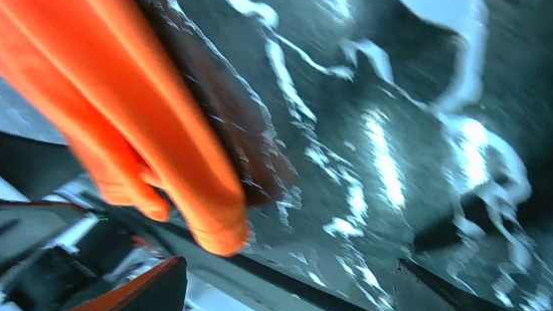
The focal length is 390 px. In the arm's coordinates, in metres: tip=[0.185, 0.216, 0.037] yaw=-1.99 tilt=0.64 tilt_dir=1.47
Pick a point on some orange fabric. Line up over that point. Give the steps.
Orange fabric: pixel (68, 36)
Spot straight below the gripper: (329, 210)
Gap right in the picture ~ -0.103 m
Gap up in the picture ~ 0.052 m
Picture right, in the arm's axes = (cos(yaw), sin(yaw)) = (cos(-1.99), sin(-1.99)) = (-0.407, -0.913)
Picture up, in the arm's axes = (-sin(yaw), cos(yaw)) = (0.913, -0.407)
Move = gap right * picture right + gap up * picture up = -0.103 * (-0.407, -0.913) + 0.052 * (0.913, -0.407) = (0.089, 0.073) m
New position = tip + move = (0.185, 0.216) + (0.089, 0.073) = (0.274, 0.289) m
Distance to move = sqrt(0.089**2 + 0.073**2) = 0.115 m
Lined up to begin with (within 0.02 m)? 0.115 >= 0.02, so no
